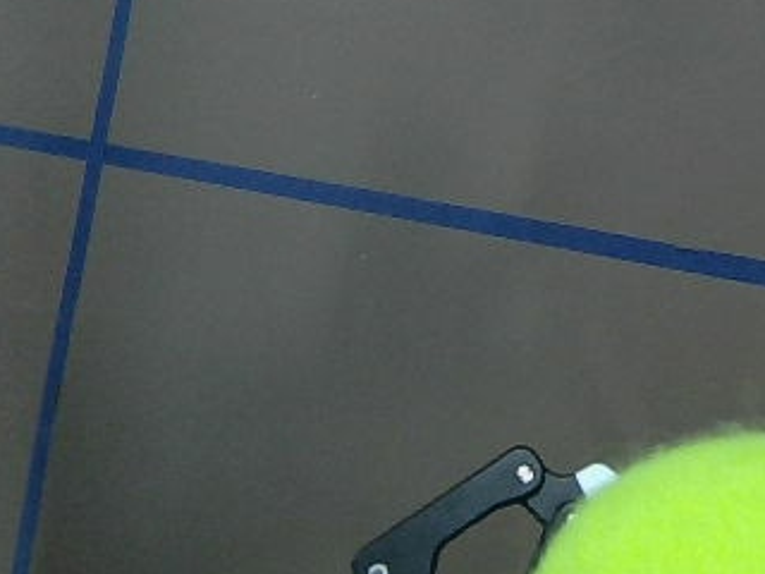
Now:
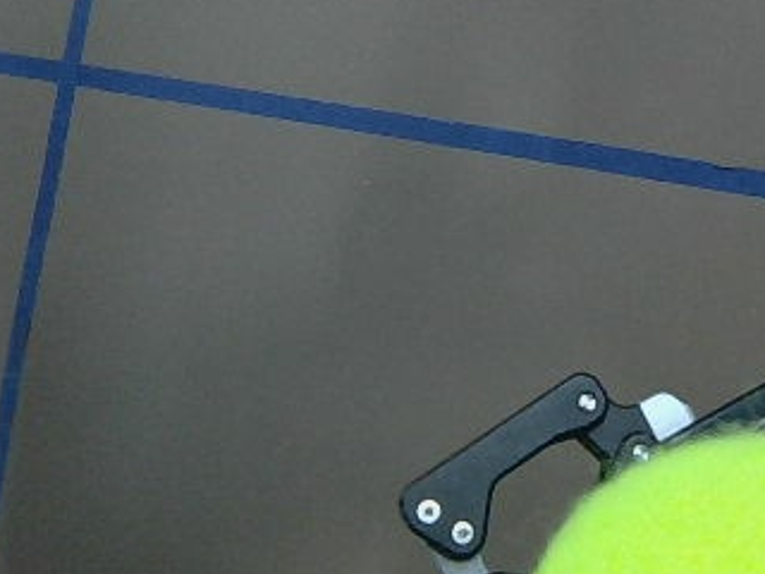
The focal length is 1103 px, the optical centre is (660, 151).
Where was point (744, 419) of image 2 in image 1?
hidden
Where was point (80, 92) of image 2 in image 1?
[105, 169]
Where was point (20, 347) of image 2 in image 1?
[51, 404]
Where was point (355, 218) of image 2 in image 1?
[351, 290]
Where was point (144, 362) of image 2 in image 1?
[162, 420]
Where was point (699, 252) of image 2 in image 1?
[661, 328]
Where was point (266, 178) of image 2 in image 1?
[271, 251]
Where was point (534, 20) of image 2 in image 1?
[512, 108]
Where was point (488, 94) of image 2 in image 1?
[471, 177]
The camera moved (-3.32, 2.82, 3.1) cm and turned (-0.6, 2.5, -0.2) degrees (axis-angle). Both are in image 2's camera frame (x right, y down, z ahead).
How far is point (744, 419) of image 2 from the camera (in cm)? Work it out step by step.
In image 1: hidden, so can't triangulate
Estimated depth ≈ 28.6 cm
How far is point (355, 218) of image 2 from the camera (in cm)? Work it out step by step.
In image 1: (351, 290)
Lens distortion: small
With the camera's turn undone = (351, 290) rotated by (0.6, -2.5, 0.2) degrees = (298, 279)
Shift in y = 279 - 218 = 61 px
Pixels from centre = 279 - 151 = 128 px
Depth = (focal length × move down - pixels from centre × move ahead) / shift = (1103 × 2.82 - 128 × 3.1) / 61 = (3110.46 - 396.8) / 61 = 2713.66 / 61 = 44.5 cm
